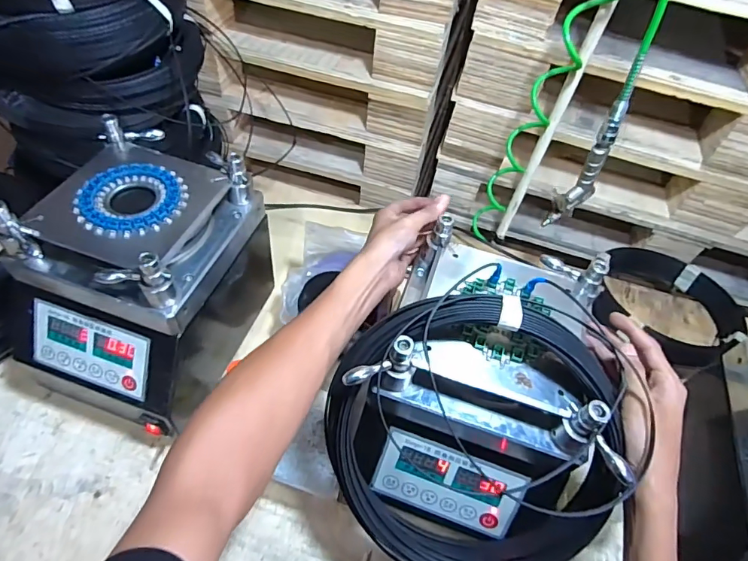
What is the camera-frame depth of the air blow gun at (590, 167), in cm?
60.5
